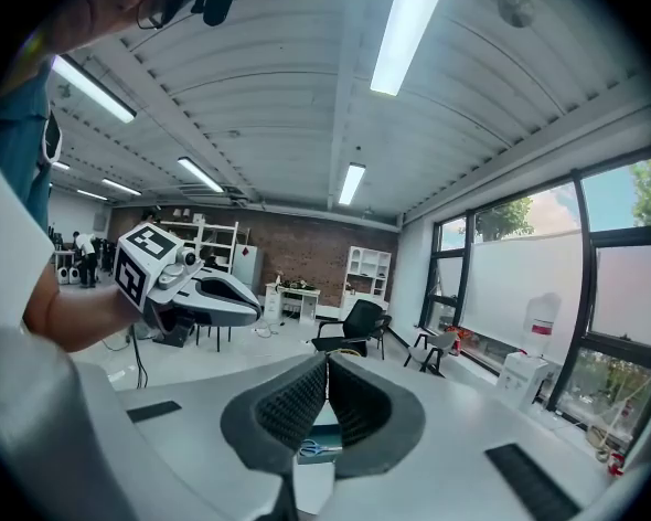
The spot at (345, 267) or the spot at (249, 329), farther from camera?
[A] the spot at (345, 267)
[B] the spot at (249, 329)
Answer:
[A]
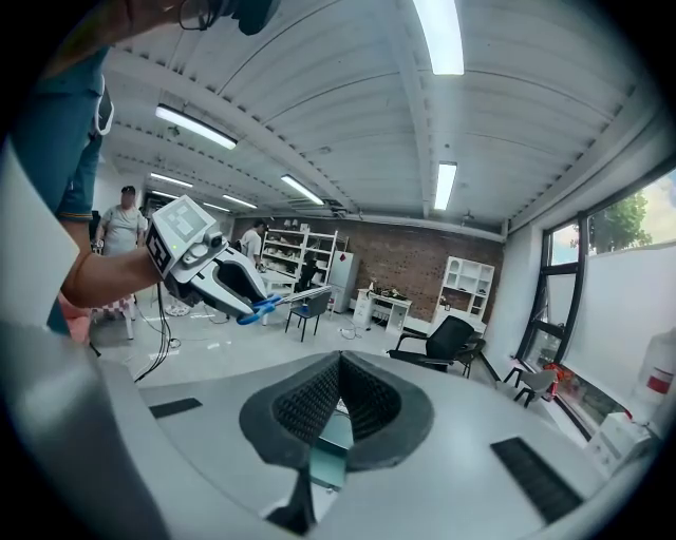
The spot at (334, 182) or the spot at (330, 160), farther from camera?
[A] the spot at (330, 160)
[B] the spot at (334, 182)
Answer:
[B]
